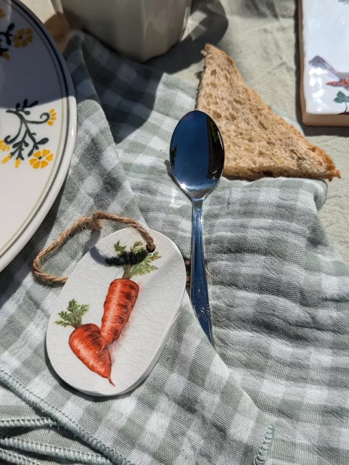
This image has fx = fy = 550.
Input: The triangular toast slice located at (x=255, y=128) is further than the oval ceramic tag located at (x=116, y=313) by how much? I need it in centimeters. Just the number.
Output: 7.4
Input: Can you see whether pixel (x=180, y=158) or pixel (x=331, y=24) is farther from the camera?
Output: pixel (x=331, y=24)
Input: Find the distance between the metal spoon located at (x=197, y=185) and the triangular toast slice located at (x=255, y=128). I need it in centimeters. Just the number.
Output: 6.1
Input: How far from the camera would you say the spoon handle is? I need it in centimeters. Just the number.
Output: 29.7
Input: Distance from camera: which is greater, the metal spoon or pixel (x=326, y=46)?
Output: pixel (x=326, y=46)
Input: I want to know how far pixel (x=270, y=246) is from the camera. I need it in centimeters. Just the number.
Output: 30.3
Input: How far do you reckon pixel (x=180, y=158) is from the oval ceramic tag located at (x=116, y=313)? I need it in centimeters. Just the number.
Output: 10.6
